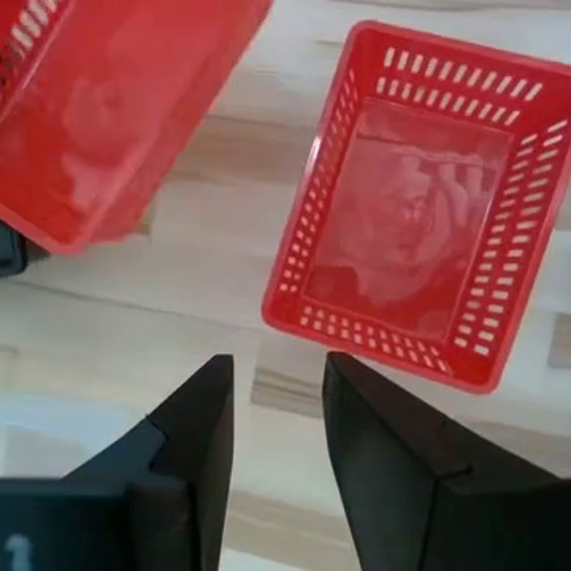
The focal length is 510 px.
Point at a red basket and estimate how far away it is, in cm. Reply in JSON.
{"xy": [456, 118], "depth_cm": 28.3}
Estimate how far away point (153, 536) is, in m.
0.040
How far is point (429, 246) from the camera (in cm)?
28.7
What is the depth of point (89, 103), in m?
0.216
